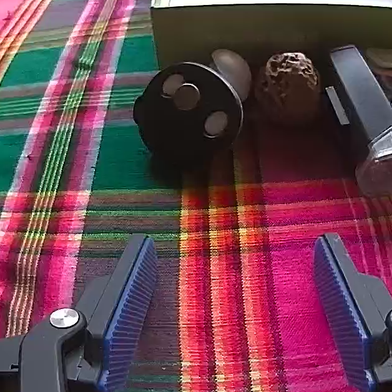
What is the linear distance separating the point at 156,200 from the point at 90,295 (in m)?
0.06

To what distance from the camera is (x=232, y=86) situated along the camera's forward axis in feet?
0.48

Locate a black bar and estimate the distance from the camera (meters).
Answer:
(361, 111), 0.130 meters

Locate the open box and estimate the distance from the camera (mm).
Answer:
(333, 20), 161 mm

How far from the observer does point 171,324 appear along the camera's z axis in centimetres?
11.7

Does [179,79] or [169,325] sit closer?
[169,325]

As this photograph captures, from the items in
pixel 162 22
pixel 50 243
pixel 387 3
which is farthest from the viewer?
pixel 387 3

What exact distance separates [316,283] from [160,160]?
0.08m

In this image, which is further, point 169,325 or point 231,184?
point 231,184

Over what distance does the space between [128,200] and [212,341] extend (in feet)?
0.21

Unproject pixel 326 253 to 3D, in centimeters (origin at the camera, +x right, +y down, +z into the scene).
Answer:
(3.7, 1.7, 10.4)

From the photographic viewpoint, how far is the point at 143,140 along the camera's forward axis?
154 mm

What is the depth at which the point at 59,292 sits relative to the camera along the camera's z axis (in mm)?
125

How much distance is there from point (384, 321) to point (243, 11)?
0.466 ft

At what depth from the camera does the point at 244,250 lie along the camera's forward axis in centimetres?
12.9

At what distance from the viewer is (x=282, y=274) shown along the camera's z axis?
0.405 feet

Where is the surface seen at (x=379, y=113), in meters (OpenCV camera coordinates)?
(0.067, -0.029, 0.127)

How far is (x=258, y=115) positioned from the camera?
0.17 meters

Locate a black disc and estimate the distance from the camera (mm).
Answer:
(189, 111), 146 mm

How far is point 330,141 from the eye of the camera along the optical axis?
15.5 cm
